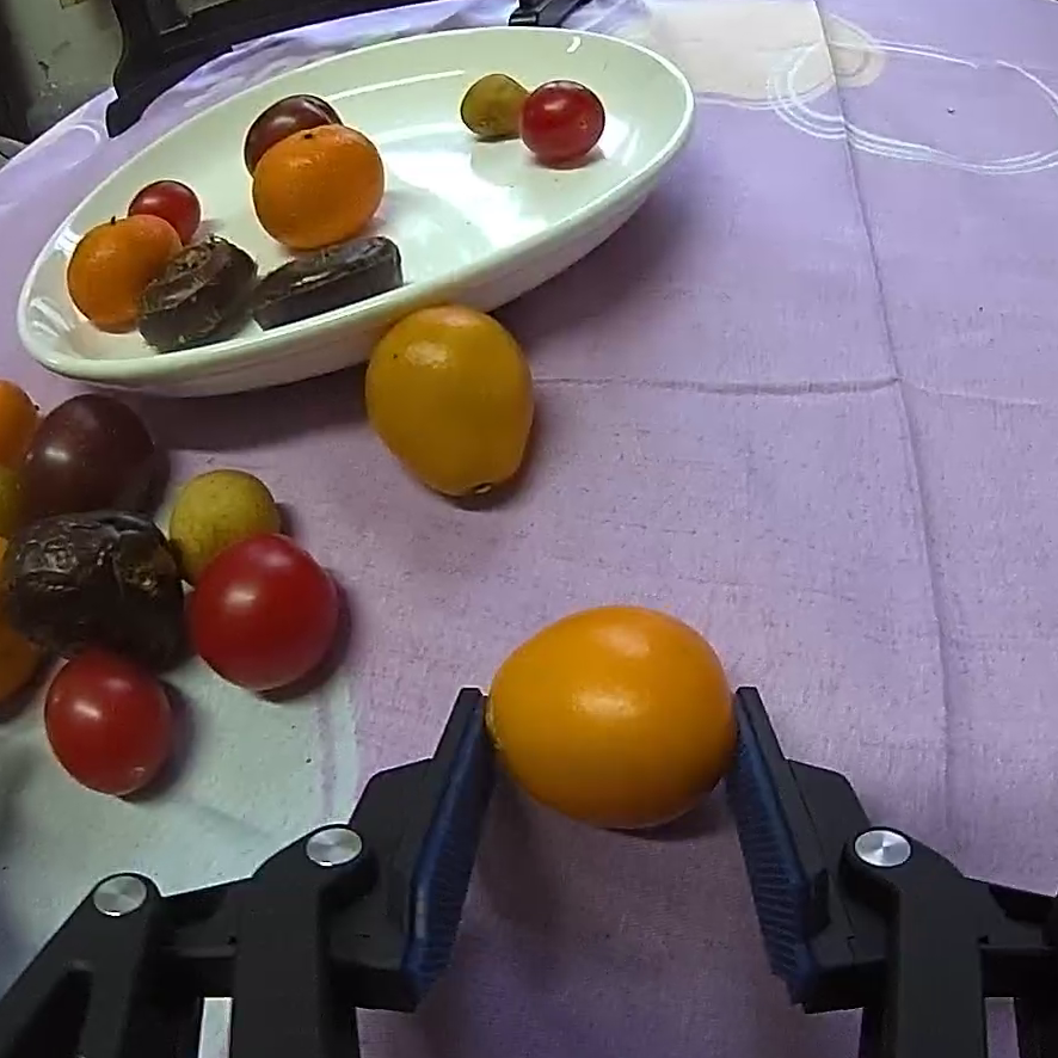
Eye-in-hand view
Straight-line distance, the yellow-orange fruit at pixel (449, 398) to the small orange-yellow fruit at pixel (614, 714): 8cm.
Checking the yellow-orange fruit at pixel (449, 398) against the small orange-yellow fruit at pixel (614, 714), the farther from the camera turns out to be the yellow-orange fruit.
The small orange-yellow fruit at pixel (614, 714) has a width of 4cm.
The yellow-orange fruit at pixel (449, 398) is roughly 4cm across.
